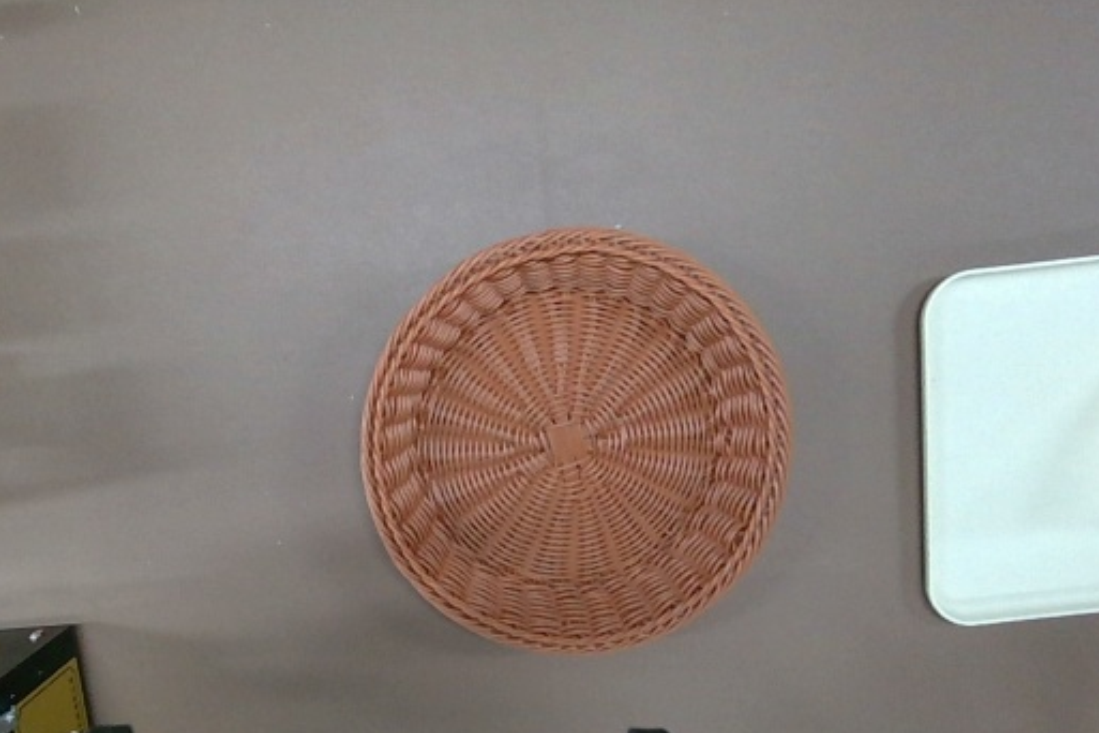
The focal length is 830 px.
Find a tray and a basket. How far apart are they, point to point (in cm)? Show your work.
Tray: pixel (1035, 442), depth: about 61.1 cm
Basket: pixel (575, 438), depth: about 60.5 cm
Difference across the image: about 34.3 cm
Depth difference = 61.1 - 60.5 = 0.6 cm
Distance = sqrt(difference across the image^2 + depth difference^2) = sqrt(34.3^2 + 0.6^2) = 34.3 cm
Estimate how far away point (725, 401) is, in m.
0.590
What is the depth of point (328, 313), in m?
0.609
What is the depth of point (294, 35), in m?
0.579
